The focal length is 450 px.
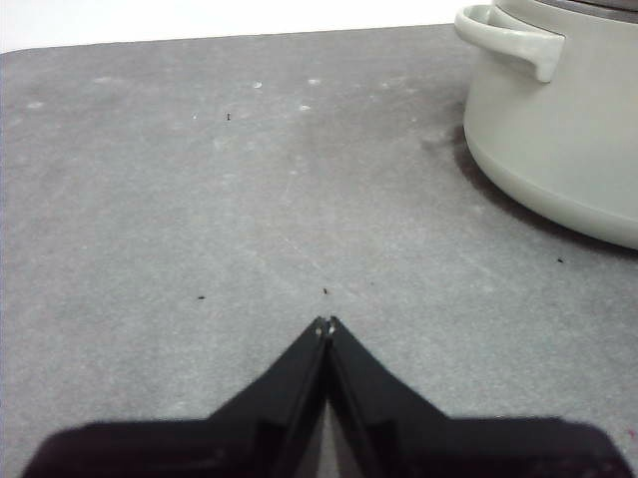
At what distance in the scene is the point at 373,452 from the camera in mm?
69

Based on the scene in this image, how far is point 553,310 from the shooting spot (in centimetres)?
25.2

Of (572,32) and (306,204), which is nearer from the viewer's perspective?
(572,32)

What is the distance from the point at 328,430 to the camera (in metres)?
0.200

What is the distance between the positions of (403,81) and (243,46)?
248mm

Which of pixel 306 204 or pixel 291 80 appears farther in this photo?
pixel 291 80

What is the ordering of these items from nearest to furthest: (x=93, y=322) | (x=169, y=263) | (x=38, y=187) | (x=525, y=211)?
(x=93, y=322)
(x=169, y=263)
(x=525, y=211)
(x=38, y=187)

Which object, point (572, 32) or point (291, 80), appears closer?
point (572, 32)

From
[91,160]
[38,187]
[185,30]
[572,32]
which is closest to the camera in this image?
[572,32]

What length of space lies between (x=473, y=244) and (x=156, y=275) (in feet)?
0.668

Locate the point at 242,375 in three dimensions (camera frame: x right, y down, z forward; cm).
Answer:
(-3.8, 6.8, 22.7)

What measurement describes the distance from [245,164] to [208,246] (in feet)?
0.352

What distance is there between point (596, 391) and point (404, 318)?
0.096 m

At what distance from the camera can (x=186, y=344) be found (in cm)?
24.2

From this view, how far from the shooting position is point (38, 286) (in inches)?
10.96

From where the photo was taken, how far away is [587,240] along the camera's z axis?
29.6 cm

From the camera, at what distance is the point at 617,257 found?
0.282 meters

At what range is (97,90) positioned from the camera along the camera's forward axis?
520 millimetres

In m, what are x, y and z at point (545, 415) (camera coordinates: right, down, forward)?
(0.103, 0.080, 0.205)

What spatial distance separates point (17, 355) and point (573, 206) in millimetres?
319

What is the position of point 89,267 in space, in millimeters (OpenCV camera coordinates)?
(-145, 18, 291)

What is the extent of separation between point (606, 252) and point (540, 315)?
7.7cm

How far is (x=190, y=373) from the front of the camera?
22.8 cm
